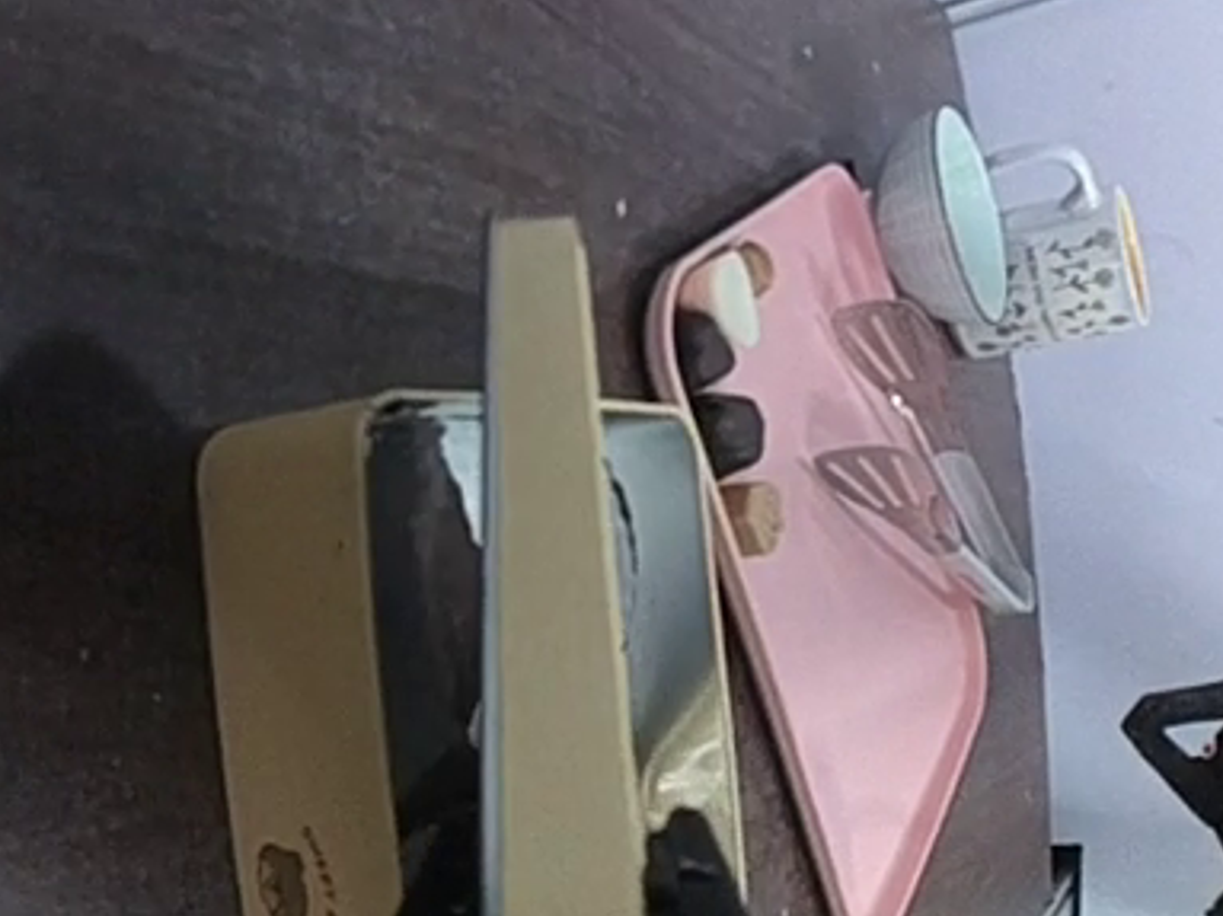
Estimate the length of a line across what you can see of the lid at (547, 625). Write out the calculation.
Real span ≈ 1.2 cm
Edge pixels: (486, 625), (621, 625)
Span in the image = 621 - 486 = 135 px
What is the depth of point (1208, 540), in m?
0.694
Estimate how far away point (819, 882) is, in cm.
37.8
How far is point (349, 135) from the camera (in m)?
0.261
